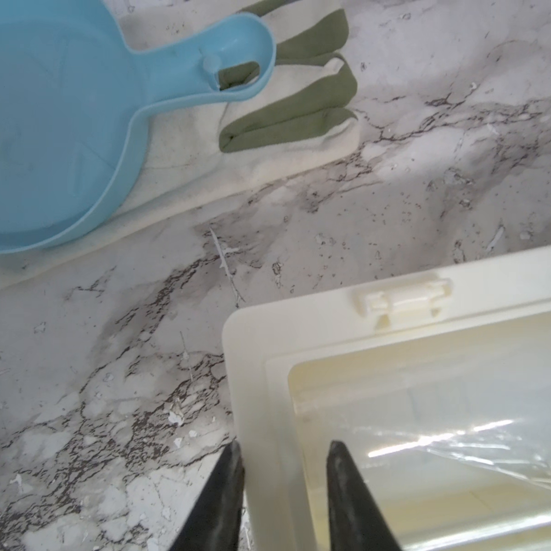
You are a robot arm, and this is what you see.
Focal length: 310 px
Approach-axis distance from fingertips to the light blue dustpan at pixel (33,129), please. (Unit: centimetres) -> approximately 13.8 cm
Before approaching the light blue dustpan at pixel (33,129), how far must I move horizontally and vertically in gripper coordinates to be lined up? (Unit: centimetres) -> 14.4 cm to the left, 8.1 cm up
